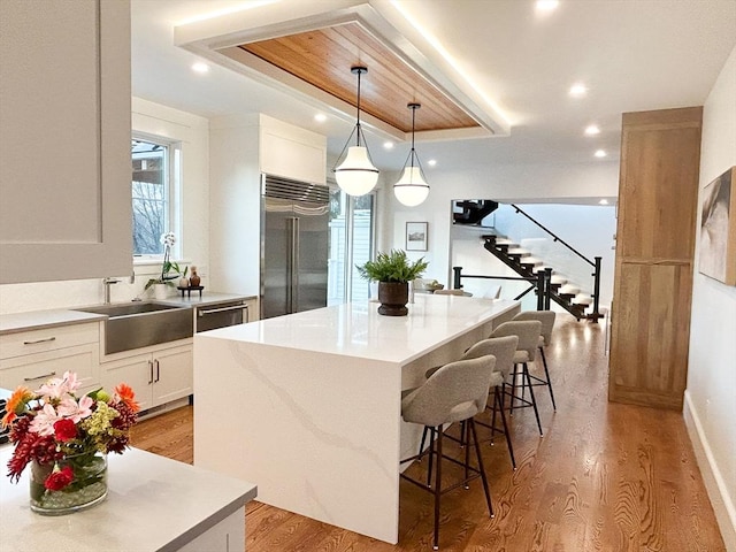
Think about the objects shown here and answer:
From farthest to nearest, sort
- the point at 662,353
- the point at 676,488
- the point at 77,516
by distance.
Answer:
1. the point at 662,353
2. the point at 676,488
3. the point at 77,516

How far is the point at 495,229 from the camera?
37.2ft

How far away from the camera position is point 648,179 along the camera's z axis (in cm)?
458

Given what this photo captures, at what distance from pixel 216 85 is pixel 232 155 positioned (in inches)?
42.7

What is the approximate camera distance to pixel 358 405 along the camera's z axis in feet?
8.23

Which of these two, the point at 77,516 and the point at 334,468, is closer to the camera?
the point at 77,516

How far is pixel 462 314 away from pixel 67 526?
315 centimetres

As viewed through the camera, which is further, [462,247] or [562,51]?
[462,247]

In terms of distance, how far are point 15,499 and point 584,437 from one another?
372 centimetres

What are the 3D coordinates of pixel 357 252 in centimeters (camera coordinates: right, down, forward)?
(-18, -39, 865)

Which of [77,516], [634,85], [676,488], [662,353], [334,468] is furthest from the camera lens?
[662,353]

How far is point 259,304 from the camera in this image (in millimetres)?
5125

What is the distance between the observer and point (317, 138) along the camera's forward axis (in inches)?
233

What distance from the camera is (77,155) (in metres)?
0.77

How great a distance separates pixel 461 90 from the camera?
384cm

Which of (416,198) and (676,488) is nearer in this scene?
(676,488)

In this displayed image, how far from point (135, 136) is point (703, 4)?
436cm

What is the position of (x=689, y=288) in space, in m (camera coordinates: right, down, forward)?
(2.75, 0.10, 4.47)

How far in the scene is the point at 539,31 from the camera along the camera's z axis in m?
3.00

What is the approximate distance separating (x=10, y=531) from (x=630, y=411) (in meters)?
4.69

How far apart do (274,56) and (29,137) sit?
300cm

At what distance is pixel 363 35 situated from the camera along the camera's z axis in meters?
2.96

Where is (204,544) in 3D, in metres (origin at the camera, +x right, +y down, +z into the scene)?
(-0.35, 0.58, 1.13)
